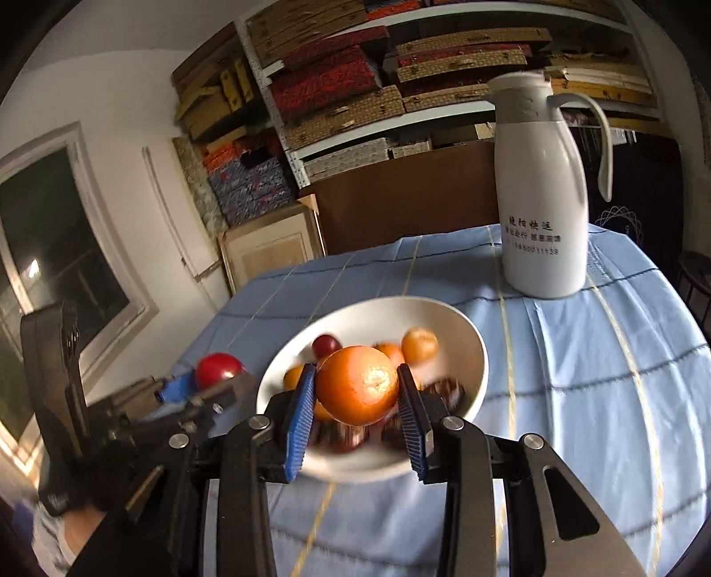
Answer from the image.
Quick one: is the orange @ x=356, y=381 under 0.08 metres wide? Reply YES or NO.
YES

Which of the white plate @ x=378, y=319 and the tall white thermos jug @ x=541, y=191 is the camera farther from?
The white plate is more distant.

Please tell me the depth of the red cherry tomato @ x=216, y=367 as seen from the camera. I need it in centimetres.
It's roughly 17.0 centimetres from the lens.

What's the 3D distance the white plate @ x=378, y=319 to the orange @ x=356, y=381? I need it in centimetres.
About 27.2 centimetres apart.

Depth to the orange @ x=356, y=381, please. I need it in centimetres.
Depth: 10.4 centimetres.

